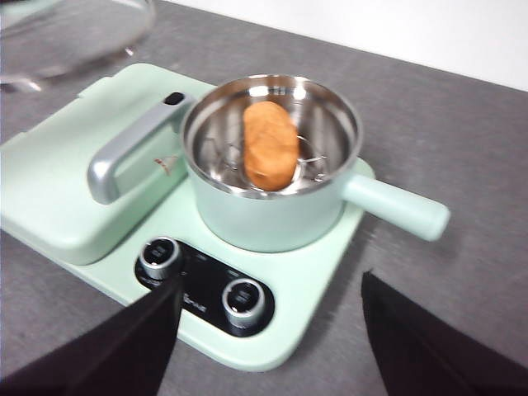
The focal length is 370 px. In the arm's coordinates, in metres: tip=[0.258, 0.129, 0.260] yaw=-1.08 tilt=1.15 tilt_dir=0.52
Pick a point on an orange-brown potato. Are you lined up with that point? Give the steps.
Orange-brown potato: pixel (270, 144)
Where the gripper would land if lowered vertically: below the picture
Error right in the picture ~ -0.007 m
Error up in the picture ~ 0.189 m
Picture right, in the arm's axes = (cos(yaw), sin(yaw)) = (cos(-1.08), sin(-1.08)) = (0.471, -0.882)
Picture up, in the arm's axes = (-sin(yaw), cos(yaw)) = (0.882, 0.471)
Move = error right * picture right + error up * picture up = -0.007 * (0.471, -0.882) + 0.189 * (0.882, 0.471) = (0.163, 0.095) m
Target = tip + move = (0.258, 0.129) + (0.163, 0.095) = (0.421, 0.224) m
Distance to move = sqrt(0.163**2 + 0.095**2) = 0.189 m
Lined up (within 0.02 m)? 0.189 >= 0.02, so no
